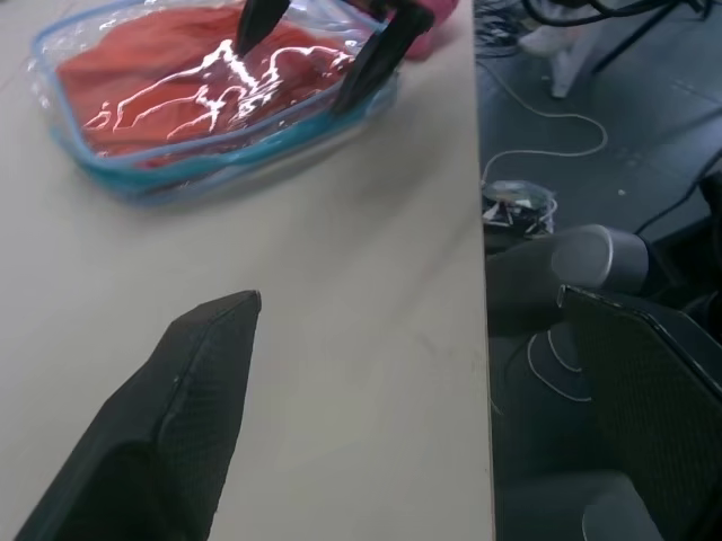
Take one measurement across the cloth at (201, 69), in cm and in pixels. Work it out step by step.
Physical size: about 19.5 cm
Edge pixels: (68, 98), (335, 41)
Size in pixels = sqrt((335 - 68)^2 + (98 - 41)^2) = 273 px
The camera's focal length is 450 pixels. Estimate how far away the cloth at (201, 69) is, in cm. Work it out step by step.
Distance from the camera = focal length * physical size / size in pixels = 450 * 19.5 / 273 = 32.1 cm
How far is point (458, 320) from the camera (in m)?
0.265
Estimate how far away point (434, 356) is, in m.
0.252
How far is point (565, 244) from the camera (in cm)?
42.2
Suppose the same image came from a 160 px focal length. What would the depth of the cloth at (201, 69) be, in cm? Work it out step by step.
Distance from the camera = focal length * physical size / size in pixels = 160 * 19.5 / 273 = 11.4 cm
